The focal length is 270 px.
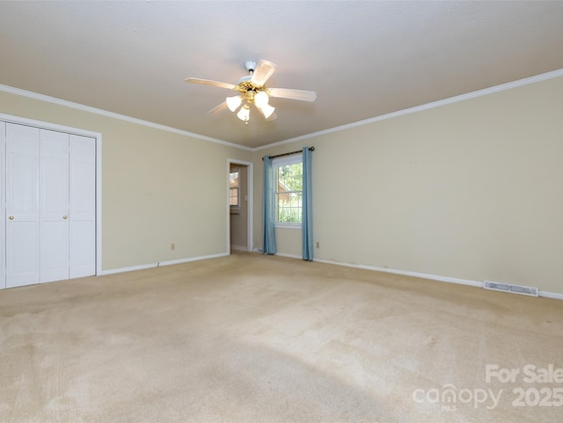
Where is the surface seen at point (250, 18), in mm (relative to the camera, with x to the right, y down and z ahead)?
(-246, -1515, 2111)

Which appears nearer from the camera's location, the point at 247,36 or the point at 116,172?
the point at 247,36

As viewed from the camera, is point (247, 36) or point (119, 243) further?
point (119, 243)

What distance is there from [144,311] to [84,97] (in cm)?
297

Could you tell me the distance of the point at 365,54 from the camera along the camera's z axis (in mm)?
2659

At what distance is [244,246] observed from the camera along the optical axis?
669 cm

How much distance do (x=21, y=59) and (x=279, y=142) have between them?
13.5 ft

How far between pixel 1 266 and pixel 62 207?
0.97m

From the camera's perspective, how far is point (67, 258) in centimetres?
375

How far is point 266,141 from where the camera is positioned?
5.75 m

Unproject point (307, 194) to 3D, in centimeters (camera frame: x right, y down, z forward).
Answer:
(48, -32, 523)

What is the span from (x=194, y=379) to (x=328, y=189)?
4051 mm

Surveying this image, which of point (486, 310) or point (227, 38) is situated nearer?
point (227, 38)

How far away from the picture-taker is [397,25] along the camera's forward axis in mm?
2252

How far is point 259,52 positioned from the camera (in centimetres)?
255

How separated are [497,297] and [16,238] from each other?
587cm

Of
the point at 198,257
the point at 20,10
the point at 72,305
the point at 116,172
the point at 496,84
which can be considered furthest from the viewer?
the point at 198,257

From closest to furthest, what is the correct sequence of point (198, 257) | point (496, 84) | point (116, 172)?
point (496, 84) → point (116, 172) → point (198, 257)

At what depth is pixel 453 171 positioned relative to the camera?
12.4 feet

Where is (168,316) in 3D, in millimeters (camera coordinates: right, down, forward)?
(-1070, 990, 2505)

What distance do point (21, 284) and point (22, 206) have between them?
1.02 m

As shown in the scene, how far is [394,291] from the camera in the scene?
3352 millimetres

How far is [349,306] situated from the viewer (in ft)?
9.28
